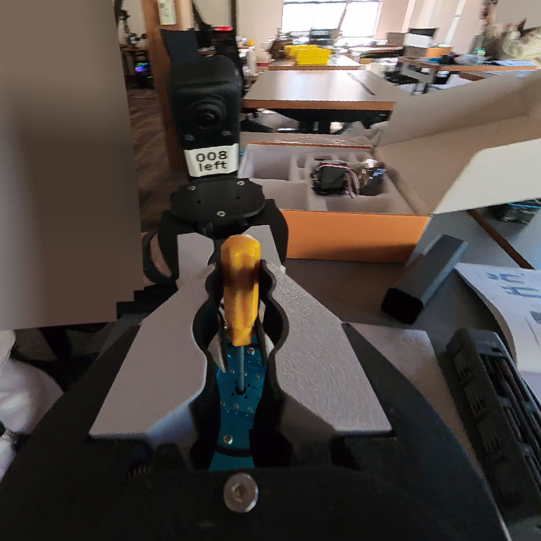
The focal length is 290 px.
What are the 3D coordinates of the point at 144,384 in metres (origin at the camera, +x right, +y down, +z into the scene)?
(-0.033, 0.030, 0.070)

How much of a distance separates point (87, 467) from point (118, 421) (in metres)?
0.010

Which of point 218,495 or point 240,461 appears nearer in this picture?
point 218,495

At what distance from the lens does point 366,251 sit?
0.467 m

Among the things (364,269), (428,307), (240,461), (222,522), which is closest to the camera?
(222,522)

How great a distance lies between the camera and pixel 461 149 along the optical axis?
585 millimetres

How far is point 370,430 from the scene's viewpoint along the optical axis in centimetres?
6.4

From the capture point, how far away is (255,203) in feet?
0.739

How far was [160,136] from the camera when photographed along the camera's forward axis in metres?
3.693

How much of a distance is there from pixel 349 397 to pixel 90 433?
0.060 metres

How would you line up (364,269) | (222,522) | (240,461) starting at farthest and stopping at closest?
1. (364,269)
2. (240,461)
3. (222,522)

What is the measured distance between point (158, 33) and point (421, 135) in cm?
233.5

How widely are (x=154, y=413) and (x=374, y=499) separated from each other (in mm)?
47

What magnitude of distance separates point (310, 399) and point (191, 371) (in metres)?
0.032

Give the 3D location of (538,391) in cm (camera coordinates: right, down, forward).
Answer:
(27.0, 12.5, 31.0)

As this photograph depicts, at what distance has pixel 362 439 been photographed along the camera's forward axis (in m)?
0.062

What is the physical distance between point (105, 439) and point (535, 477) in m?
0.294

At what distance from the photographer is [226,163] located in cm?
23.5

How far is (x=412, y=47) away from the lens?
3.181 metres

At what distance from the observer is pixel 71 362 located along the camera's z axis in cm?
41.9

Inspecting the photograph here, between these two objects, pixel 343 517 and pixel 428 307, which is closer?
pixel 343 517

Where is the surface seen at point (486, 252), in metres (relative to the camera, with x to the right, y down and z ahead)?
(0.361, -0.027, 0.527)
